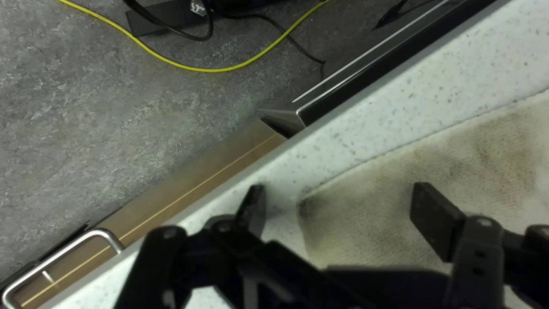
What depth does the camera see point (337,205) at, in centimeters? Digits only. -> 16.3
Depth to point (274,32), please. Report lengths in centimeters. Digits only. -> 100.5
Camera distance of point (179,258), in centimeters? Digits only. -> 10.1
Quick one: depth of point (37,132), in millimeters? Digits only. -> 1000
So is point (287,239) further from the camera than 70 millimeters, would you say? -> Yes.
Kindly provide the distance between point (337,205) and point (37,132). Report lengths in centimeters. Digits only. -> 115.4
